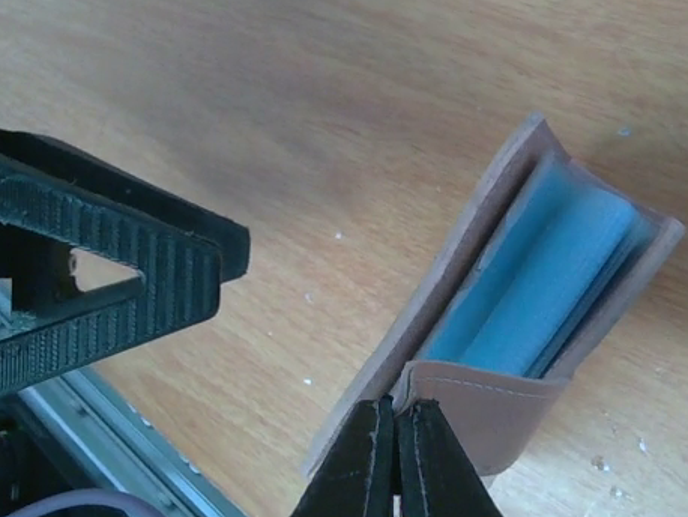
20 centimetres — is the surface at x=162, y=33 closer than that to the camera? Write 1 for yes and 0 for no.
0

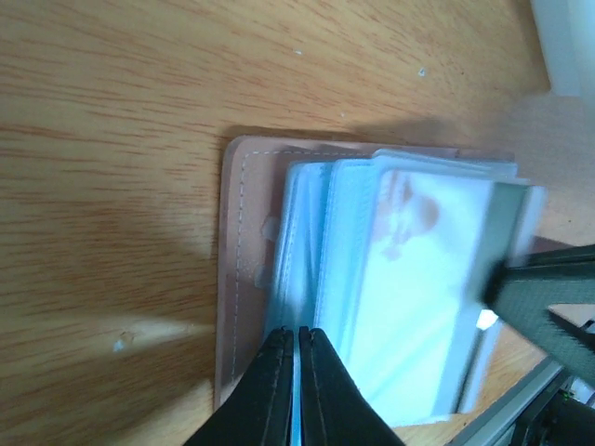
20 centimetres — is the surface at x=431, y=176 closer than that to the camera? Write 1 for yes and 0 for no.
1

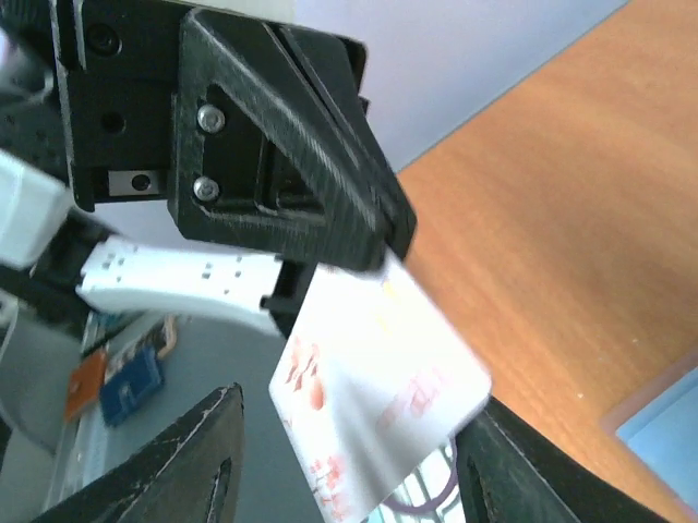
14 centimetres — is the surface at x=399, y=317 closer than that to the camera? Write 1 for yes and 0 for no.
1

